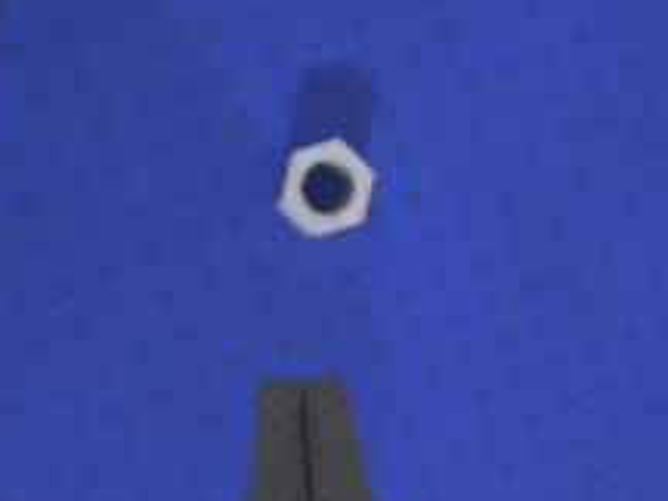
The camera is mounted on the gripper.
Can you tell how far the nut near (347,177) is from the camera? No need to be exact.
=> 176 millimeters
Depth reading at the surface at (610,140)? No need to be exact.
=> 201 millimeters
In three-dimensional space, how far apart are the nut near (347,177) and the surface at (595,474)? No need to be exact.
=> 104 millimeters
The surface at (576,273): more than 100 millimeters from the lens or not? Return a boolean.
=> True
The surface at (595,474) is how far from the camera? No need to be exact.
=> 206 millimeters
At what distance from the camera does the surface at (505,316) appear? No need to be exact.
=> 196 millimeters
